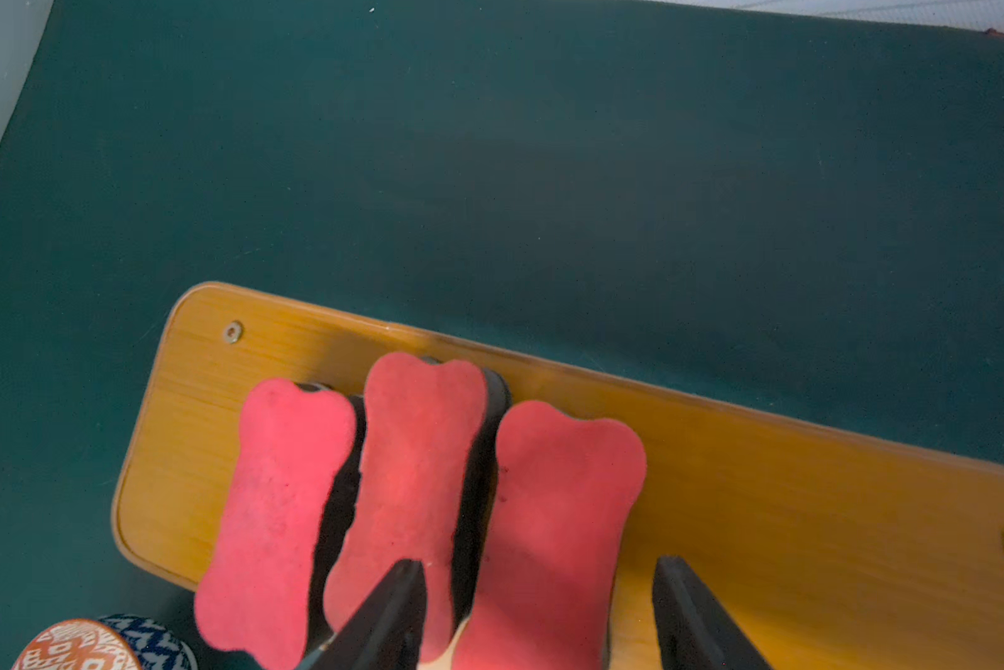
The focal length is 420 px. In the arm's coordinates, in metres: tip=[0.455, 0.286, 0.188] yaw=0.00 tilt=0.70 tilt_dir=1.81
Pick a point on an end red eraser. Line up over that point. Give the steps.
End red eraser: at (554, 523)
Spot straight below the gripper: (548, 586)
Gap right in the picture: about 0.001 m
Gap up in the picture: about 0.013 m
Picture right, in the arm's axes = (cos(yaw), sin(yaw)) = (cos(0.00), sin(0.00)) = (1.000, 0.000)
Picture up, in the arm's axes = (-sin(yaw), cos(yaw)) = (0.000, 1.000)
Move = gap right * picture right + gap up * picture up = 0.001 * (1.000, 0.000) + 0.013 * (0.000, 1.000) = (0.001, 0.013) m
Goal = tip + move = (0.455, 0.286) + (0.001, 0.013) = (0.456, 0.299) m
Distance to move = sqrt(0.001^2 + 0.013^2) = 0.013 m
Already lined up (within 0.02 m)? 0.013 < 0.02, so yes
